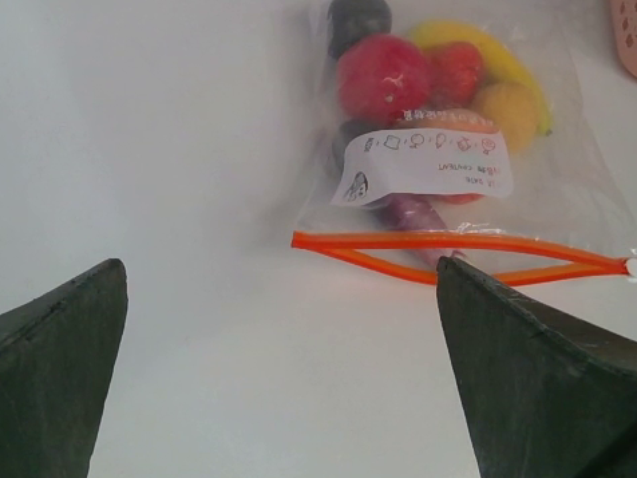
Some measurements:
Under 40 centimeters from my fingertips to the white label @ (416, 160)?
yes
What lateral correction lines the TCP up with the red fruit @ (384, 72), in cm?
right: 7.7 centimeters
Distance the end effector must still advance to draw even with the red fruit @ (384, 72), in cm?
about 25.4 centimeters
